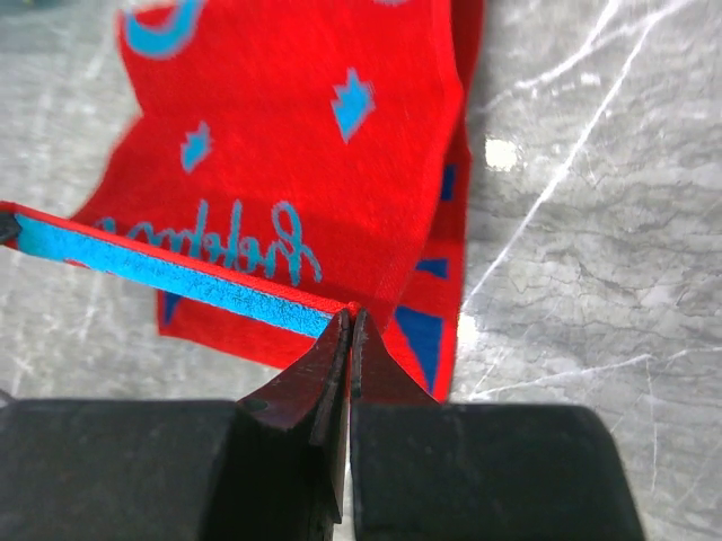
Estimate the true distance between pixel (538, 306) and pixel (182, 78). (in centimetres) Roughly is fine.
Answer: 28
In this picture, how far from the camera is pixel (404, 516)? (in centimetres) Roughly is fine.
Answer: 3
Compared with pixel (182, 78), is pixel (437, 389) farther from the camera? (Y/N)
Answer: N.
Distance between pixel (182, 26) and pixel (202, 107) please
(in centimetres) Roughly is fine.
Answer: 6
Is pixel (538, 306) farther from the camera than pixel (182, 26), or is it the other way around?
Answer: pixel (182, 26)
